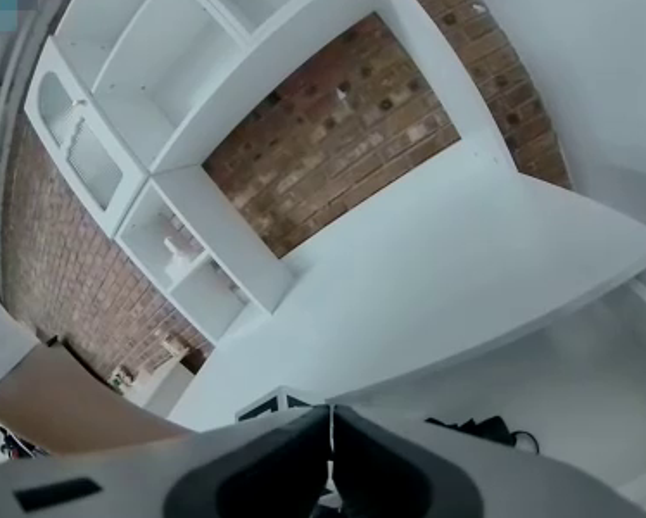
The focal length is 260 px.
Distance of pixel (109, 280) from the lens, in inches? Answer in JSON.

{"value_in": 50.5}

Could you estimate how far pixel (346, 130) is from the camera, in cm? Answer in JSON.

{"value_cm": 79.0}

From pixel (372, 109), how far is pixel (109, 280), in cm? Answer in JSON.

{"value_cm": 160.6}

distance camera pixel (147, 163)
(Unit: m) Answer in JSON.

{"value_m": 0.629}

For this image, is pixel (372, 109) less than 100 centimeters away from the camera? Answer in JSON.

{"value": true}

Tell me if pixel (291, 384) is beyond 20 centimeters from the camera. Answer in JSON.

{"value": true}

